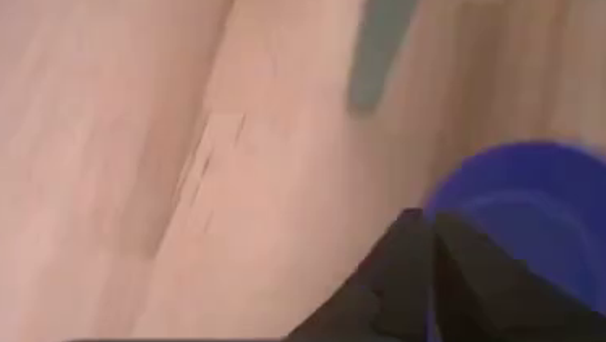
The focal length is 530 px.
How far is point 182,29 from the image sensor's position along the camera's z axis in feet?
0.87

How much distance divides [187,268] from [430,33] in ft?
0.53

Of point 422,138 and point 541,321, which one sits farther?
point 422,138

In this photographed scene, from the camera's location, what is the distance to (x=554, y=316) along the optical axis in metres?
0.06

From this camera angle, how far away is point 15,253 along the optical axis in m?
0.25

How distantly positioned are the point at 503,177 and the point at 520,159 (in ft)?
0.04

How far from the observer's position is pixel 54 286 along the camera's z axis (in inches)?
9.62

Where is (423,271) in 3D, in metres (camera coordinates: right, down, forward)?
(0.018, 0.014, 0.075)

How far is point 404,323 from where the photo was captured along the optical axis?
61 mm

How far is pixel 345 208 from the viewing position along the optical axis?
245 mm

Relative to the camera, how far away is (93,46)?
26.6 centimetres

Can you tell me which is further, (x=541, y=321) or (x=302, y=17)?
(x=302, y=17)

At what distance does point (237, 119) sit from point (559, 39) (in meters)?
0.17

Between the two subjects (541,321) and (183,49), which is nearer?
(541,321)

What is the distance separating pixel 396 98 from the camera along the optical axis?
10.02 inches

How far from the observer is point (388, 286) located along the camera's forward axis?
0.07m

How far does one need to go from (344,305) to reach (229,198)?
0.613 ft

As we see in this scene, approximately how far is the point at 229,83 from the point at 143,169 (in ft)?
0.18

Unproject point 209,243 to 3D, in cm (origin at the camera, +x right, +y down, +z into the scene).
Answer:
(-4.0, 3.2, 24.5)

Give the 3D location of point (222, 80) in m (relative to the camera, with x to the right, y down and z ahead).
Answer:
(-0.038, -0.044, 0.260)

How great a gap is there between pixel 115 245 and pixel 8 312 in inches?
1.92
